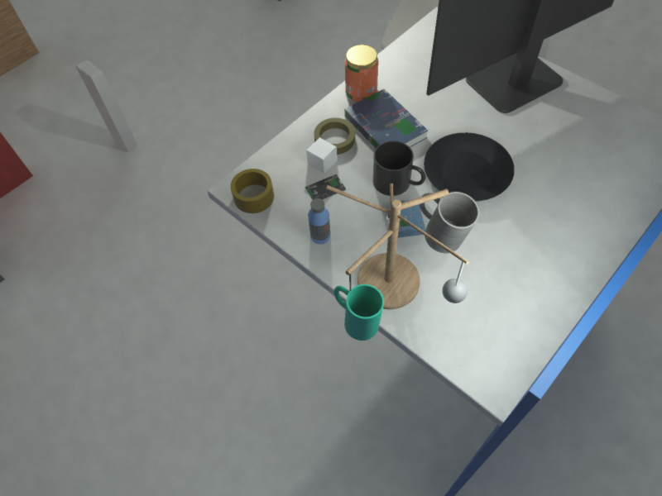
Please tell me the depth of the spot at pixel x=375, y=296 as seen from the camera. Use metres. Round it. 1.1 metres
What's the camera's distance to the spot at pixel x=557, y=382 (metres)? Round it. 2.0 metres
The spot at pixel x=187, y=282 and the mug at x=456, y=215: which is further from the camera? the spot at pixel x=187, y=282
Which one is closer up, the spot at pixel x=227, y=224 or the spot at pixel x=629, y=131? the spot at pixel x=629, y=131
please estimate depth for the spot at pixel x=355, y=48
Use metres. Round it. 1.5 metres
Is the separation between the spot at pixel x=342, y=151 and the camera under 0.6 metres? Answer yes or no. no
